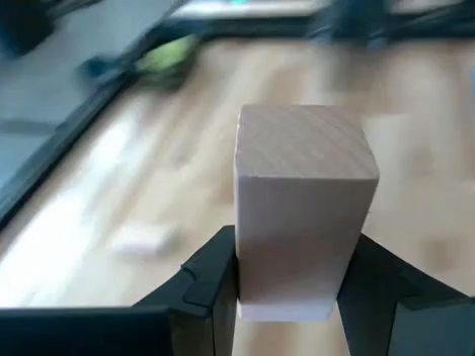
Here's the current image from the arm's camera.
need width of the tan block
~2.9 centimetres
Need depth of the tan block from the camera.
~6.8 centimetres
